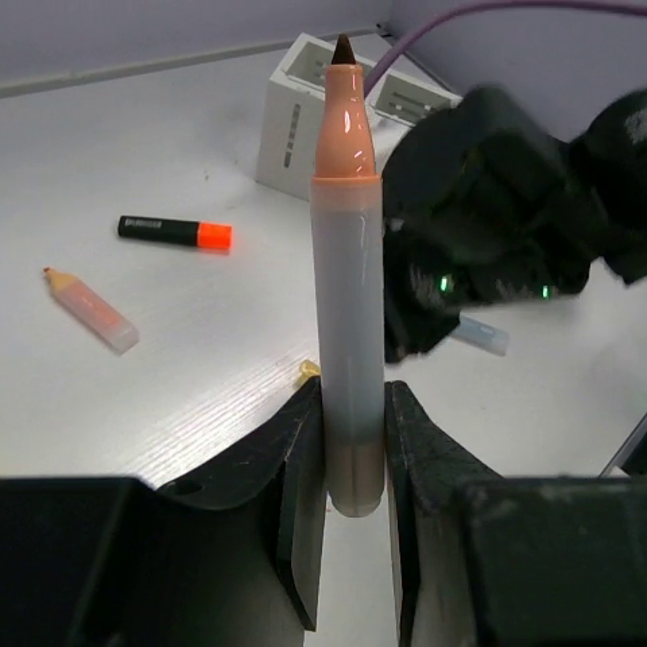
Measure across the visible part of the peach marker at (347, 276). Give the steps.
Real span ≈ 1.3 cm
Edges: (316, 277), (382, 275)
Apparent span = √((382 − 316)² + (277 − 275)²) = 66 px
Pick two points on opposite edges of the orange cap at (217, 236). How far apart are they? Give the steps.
Real span ≈ 3.2 cm
Edges: (197, 234), (230, 238)
Apparent span = √((230 − 197)² + (238 − 234)²) = 33 px
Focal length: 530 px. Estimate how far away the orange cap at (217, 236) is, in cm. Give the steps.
Depth = focal length × real span / apparent span = 530 × 3.2 / 33 = 51.4 cm
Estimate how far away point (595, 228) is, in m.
0.24
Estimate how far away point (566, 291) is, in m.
0.28
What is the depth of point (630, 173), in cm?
23.2
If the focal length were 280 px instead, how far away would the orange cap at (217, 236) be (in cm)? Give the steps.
Depth = focal length × real span / apparent span = 280 × 3.2 / 33 = 27.2 cm
